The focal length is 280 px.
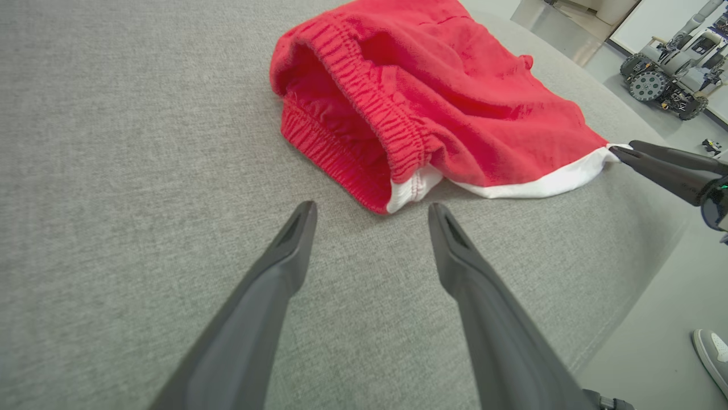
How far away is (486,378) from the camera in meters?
0.06

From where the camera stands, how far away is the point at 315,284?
115 millimetres

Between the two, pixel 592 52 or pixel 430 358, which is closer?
pixel 430 358

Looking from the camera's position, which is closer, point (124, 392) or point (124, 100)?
point (124, 392)

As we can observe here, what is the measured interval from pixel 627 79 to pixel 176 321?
3.39 meters

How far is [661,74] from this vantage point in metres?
1.99

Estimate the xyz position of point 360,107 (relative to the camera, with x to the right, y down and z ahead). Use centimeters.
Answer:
(-0.1, -3.5, 11.1)

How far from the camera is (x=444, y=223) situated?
0.09 m

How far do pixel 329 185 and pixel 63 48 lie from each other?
160 millimetres

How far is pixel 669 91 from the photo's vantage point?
6.693 ft

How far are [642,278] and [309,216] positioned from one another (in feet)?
0.90

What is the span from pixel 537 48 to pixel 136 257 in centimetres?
55.9

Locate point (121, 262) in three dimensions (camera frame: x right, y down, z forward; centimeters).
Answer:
(-8.6, 2.4, 9.6)

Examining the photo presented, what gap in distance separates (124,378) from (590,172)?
30.8 centimetres

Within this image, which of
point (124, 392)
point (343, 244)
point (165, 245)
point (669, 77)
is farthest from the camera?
point (669, 77)

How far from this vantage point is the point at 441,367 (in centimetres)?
11.6

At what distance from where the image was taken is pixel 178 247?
10.4 cm

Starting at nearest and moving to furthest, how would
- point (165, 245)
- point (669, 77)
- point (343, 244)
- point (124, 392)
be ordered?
point (124, 392) → point (165, 245) → point (343, 244) → point (669, 77)

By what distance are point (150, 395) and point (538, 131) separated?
0.25 m

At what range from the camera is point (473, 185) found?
16.4cm

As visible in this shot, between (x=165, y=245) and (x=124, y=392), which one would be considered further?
(x=165, y=245)

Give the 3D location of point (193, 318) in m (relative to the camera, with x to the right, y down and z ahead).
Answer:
(-0.059, 0.043, 0.095)

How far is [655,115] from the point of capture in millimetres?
1989
